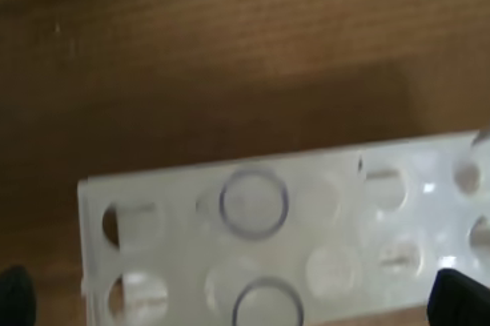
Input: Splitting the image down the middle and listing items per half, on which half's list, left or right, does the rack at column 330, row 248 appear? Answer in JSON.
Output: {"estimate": "right"}
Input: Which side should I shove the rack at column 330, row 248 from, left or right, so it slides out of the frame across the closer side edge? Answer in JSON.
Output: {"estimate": "left"}
